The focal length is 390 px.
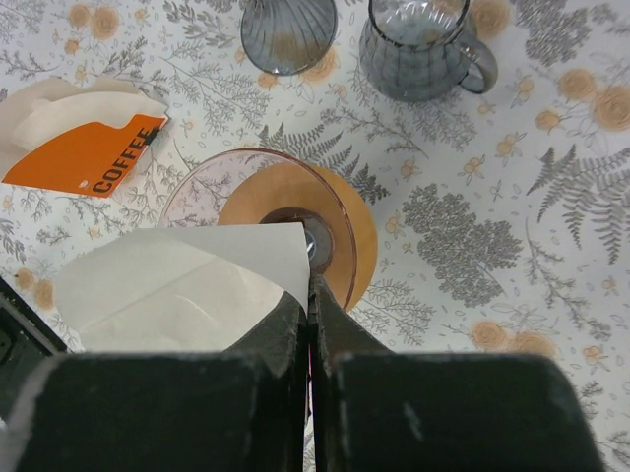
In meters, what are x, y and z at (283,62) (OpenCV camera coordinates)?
(-0.033, -0.191, 0.419)

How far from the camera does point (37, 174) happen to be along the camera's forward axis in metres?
0.372

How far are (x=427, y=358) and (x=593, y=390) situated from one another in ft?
1.404

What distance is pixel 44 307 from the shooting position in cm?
50.3

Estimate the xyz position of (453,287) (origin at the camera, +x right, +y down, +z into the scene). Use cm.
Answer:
(13.9, 5.0, 38.3)

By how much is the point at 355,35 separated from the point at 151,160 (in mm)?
275

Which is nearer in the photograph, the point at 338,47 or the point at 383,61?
the point at 383,61

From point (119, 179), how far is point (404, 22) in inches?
14.43

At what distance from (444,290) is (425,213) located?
7.9 centimetres

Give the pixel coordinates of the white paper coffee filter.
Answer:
(177, 285)

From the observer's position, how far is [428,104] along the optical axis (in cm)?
38.5

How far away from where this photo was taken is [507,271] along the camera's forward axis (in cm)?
37.1

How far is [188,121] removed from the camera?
44.9 centimetres

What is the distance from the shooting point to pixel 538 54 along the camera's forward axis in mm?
361

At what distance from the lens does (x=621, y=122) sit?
346 mm

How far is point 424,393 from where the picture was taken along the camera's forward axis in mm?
32

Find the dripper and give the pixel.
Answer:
(346, 211)

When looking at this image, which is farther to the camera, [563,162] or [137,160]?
[137,160]

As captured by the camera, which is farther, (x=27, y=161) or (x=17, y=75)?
(x=17, y=75)
